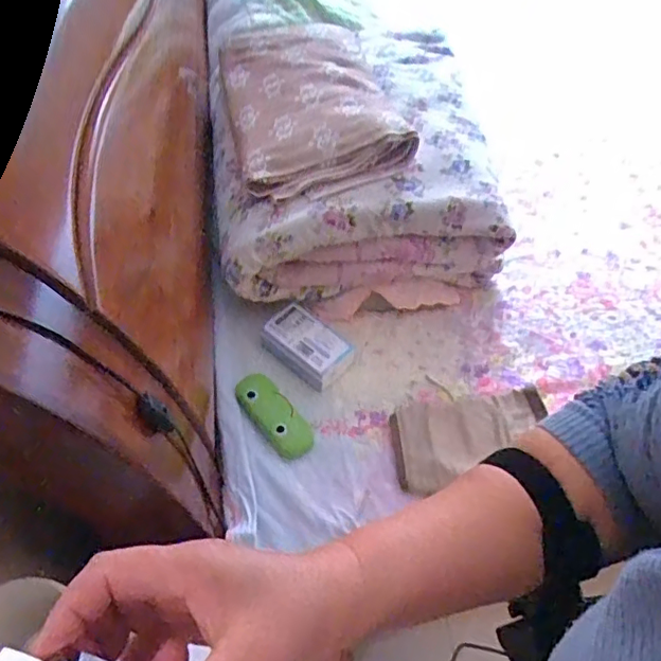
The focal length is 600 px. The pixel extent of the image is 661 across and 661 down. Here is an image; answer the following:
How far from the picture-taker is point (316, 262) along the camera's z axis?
1018 millimetres

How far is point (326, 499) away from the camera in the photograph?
89.2 centimetres

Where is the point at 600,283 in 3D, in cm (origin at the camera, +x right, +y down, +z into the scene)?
(53.0, -9.3, 117.6)

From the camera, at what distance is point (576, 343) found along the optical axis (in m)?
1.087

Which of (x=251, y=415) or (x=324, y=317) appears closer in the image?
(x=251, y=415)

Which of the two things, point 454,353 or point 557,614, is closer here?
point 557,614

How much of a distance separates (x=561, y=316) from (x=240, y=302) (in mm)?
596

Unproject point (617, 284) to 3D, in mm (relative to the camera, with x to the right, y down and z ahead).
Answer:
(560, -90, 1171)

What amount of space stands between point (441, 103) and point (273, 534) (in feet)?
2.690

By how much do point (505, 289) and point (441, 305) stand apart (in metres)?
0.139

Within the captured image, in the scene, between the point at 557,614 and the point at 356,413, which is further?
the point at 356,413

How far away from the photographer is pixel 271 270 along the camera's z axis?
101.3 centimetres

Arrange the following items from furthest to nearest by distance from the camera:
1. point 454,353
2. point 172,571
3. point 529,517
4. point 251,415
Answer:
point 454,353, point 251,415, point 529,517, point 172,571

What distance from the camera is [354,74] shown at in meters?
1.103

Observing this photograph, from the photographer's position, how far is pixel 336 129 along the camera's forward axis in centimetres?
98.9

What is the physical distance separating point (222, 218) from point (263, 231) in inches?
4.26

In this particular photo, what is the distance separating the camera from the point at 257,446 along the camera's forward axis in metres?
0.932

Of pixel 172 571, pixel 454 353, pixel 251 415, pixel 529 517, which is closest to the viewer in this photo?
pixel 172 571

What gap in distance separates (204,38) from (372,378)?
36.37 inches

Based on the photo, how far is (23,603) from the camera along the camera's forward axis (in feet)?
1.913

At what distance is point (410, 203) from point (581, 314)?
0.420 meters

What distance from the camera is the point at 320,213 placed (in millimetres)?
962

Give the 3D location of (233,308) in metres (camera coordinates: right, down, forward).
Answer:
(-0.165, -0.037, 1.017)
